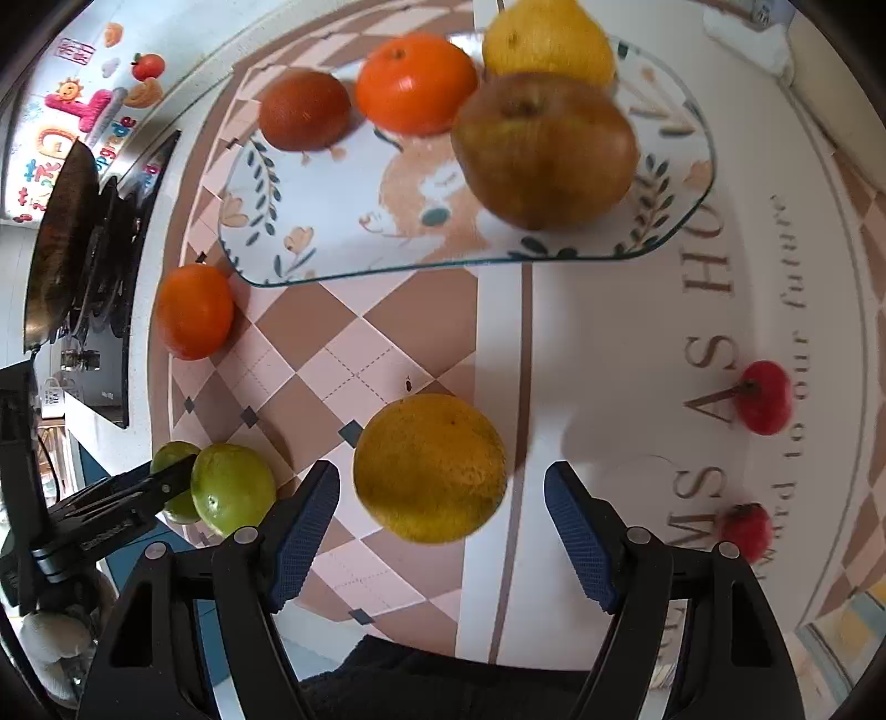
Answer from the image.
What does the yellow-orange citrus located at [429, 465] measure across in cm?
5.3 cm
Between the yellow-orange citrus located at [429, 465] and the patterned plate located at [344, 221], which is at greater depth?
The patterned plate
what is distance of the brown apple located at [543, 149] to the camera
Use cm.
8.0 cm
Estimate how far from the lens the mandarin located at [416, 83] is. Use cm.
10.8 cm
